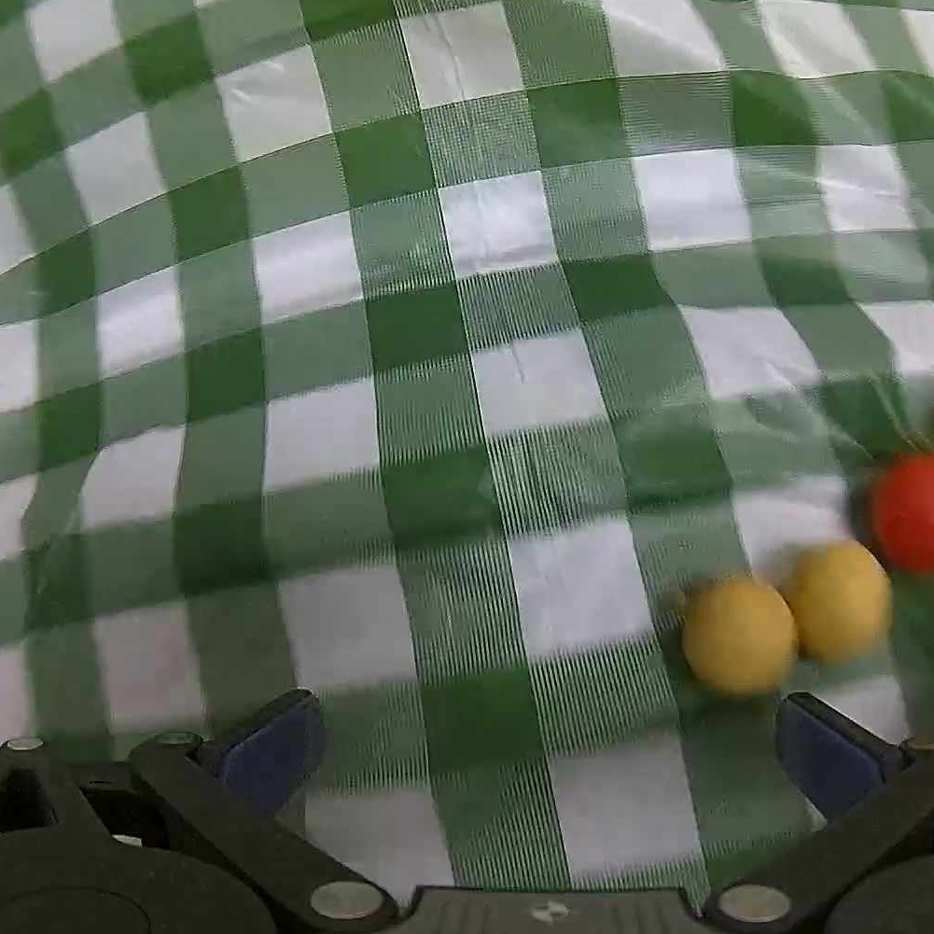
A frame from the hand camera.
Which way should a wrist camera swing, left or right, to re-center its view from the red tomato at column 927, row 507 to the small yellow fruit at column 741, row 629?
left
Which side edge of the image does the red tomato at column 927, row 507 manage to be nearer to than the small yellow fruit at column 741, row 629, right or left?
right
